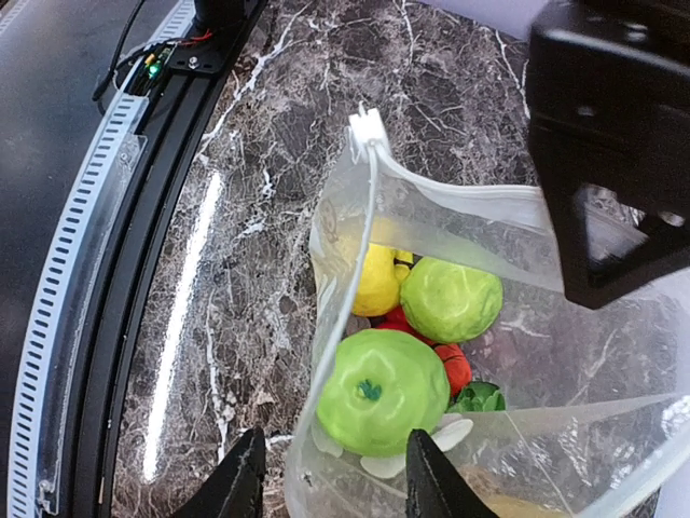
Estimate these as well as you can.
Prompt: A helper must lay a rope straight from the camera to one object. Which requires the shortest rope, the white slotted strip @ [125, 107] or the yellow lemon @ [377, 297]?
Response: the yellow lemon

Prompt: To get the white slotted strip @ [125, 107] sliding toward the yellow lemon @ [377, 297], which side of it do I hit, right or left, camera view?
Response: left

Prompt: With the camera turning leftward, would whatever is at the centre of the current view leave the shot later or earlier than the white slotted strip @ [125, 107]?
Response: earlier

Prompt: If this photo were flipped upside down, would the yellow lemon @ [377, 297] appear above the white slotted strip @ [125, 107]?
Response: yes

